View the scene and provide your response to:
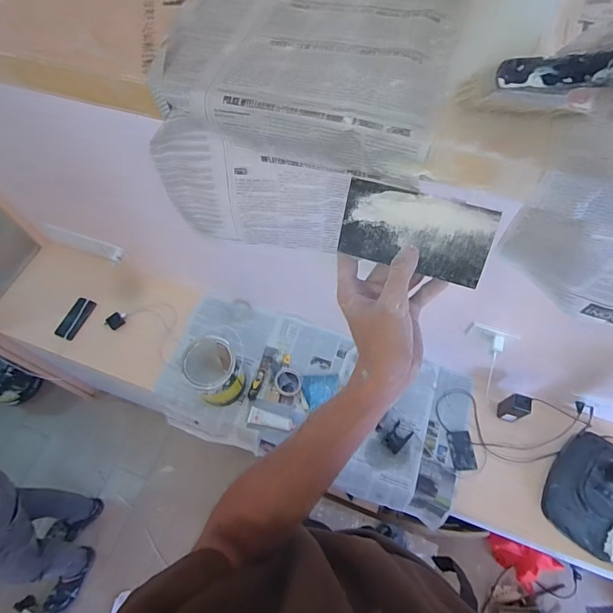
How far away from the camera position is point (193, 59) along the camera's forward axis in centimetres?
38.9

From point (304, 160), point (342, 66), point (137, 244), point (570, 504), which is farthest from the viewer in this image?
point (137, 244)

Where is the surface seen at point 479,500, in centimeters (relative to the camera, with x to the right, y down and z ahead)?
(53.4, 59.8, 122.8)

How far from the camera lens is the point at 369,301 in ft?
1.108

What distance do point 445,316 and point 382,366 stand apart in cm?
85.8

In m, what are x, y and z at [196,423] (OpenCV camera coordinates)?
(-0.381, 0.403, 1.377)

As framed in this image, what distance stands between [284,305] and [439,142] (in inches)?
46.16

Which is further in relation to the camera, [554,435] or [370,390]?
[554,435]

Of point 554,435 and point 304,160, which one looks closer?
point 304,160

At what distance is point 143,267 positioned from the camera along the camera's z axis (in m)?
1.535

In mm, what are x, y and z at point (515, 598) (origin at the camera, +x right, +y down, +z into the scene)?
(893, 1251, 1709)

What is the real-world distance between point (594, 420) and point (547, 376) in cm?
21.5

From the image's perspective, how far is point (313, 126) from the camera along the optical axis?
0.352 metres

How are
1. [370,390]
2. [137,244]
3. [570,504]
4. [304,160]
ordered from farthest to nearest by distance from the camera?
[137,244], [570,504], [304,160], [370,390]

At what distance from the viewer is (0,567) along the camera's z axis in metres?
1.297

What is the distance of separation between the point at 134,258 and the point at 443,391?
122.2 cm

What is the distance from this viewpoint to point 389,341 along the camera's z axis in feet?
1.032

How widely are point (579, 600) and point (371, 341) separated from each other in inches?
83.70

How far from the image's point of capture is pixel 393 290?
32.0cm

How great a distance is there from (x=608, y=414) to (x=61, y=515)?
225.8 centimetres

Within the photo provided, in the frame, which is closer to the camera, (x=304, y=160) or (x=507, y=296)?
(x=304, y=160)

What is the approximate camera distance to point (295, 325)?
1457 millimetres

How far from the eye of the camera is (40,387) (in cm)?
228.0
